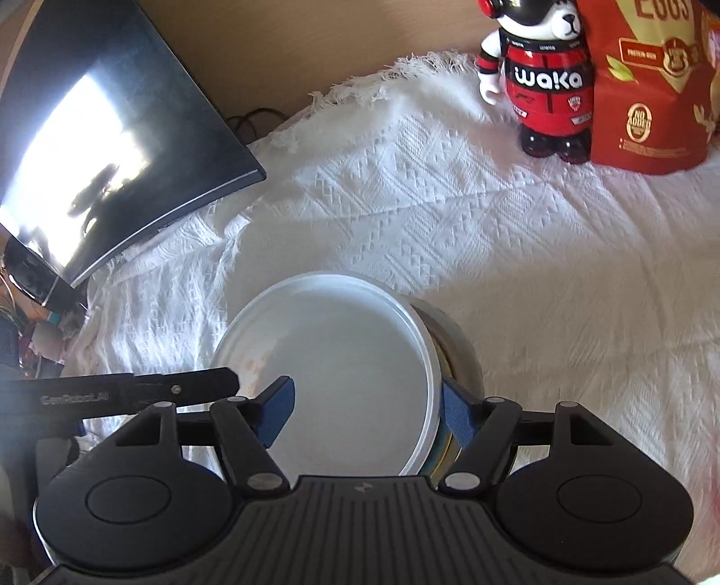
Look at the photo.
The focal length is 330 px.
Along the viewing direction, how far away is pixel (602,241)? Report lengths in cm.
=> 26 centimetres.
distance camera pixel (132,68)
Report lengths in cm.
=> 23 centimetres.
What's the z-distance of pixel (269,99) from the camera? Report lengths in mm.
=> 408 millimetres.
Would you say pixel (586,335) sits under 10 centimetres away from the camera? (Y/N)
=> N.
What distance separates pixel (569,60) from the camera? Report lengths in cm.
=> 19 centimetres.
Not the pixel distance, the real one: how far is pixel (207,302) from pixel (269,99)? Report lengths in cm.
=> 30 centimetres.
